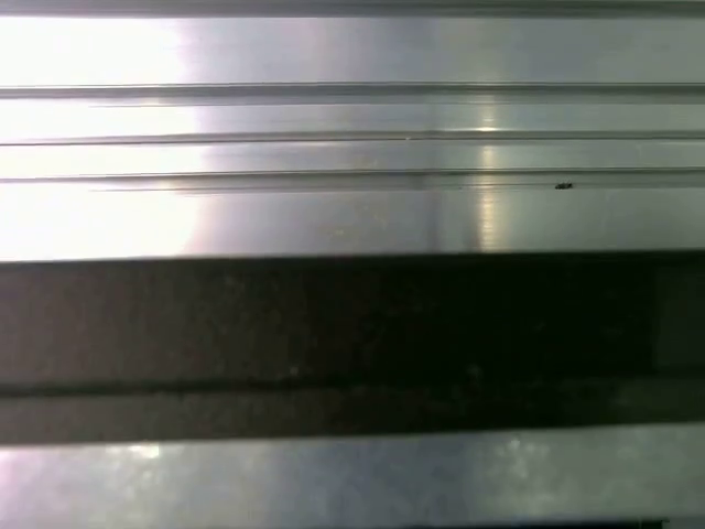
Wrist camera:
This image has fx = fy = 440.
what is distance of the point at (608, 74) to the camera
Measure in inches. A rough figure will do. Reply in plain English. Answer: 8 in from the camera.
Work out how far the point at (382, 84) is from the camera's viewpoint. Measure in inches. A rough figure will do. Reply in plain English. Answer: The camera is 8 in from the point at (382, 84).
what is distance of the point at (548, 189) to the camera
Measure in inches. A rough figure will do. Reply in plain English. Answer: Estimated at 8 in.
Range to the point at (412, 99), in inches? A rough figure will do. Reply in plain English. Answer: Approximately 8 in.
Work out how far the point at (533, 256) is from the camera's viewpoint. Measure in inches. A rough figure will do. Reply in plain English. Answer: Approximately 8 in.
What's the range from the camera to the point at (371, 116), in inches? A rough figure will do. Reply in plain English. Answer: Somewhere near 8 in.
